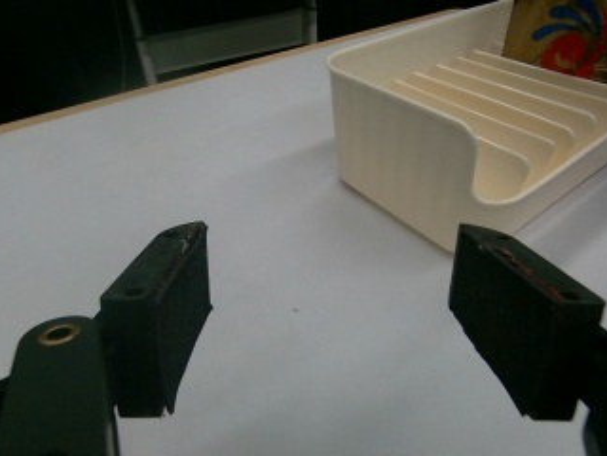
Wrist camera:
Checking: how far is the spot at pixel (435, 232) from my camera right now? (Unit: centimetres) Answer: Approximately 25.6 cm
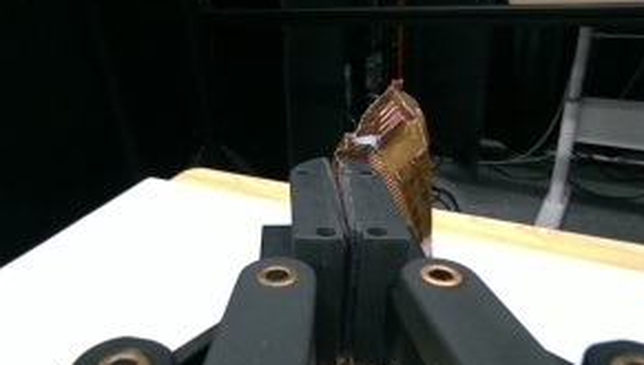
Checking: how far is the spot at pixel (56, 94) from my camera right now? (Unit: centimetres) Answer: Approximately 115.7 cm
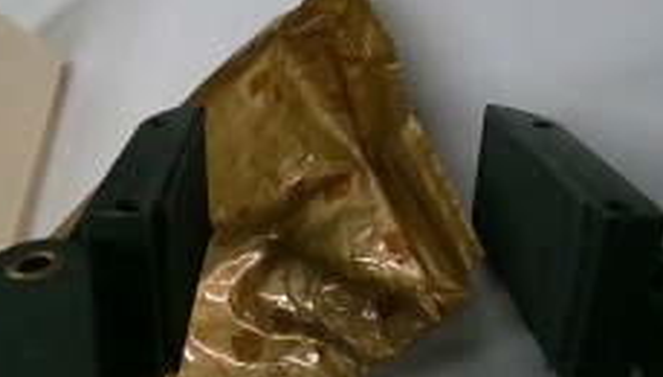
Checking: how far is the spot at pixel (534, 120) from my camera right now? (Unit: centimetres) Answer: Approximately 9.0 cm
